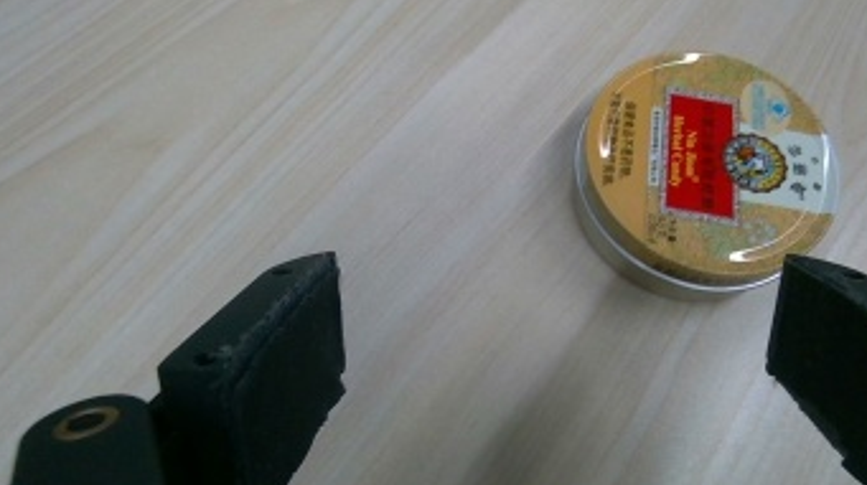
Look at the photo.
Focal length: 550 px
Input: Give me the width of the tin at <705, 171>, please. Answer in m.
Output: Roughly 0.071 m.
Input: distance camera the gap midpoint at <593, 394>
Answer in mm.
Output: I'd estimate 146 mm.
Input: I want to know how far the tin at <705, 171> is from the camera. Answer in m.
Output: 0.146 m or so.
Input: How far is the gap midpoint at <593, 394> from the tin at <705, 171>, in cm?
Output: Somewhere around 6.6 cm.
